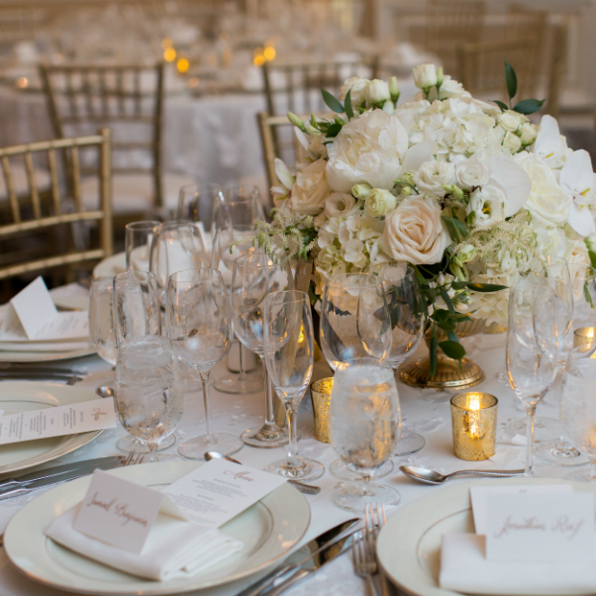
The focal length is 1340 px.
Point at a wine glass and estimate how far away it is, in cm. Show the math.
Pixel: (531, 350)
Edges: (531, 275), (531, 475)
Span in pixels = 475 - 275 = 200 px
Real span ≈ 21.2 cm
Distance from the camera = focal length × real span / span in pixels = 1340 × 21.2 / 200 = 142.0 cm
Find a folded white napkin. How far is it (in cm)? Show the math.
Pixel: (157, 551)
Edges: (45, 534), (237, 551)
Span in pixels = √((237 - 45)² + (551 - 534)²) = 193 px
Real span ≈ 18.5 cm
Distance from the camera = focal length × real span / span in pixels = 1340 × 18.5 / 193 = 128.4 cm
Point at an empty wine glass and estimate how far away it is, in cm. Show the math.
Pixel: (201, 342)
Edges: (195, 268), (201, 458)
Span in pixels = √((201 - 195)² + (458 - 268)²) = 190 px
Real span ≈ 21.5 cm
Distance from the camera = focal length × real span / span in pixels = 1340 × 21.5 / 190 = 151.6 cm
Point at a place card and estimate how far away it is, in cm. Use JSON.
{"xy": [49, 423], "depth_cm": 155.3}
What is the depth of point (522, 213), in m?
1.569
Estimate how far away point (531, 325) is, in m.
1.436
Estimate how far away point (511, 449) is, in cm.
152.3
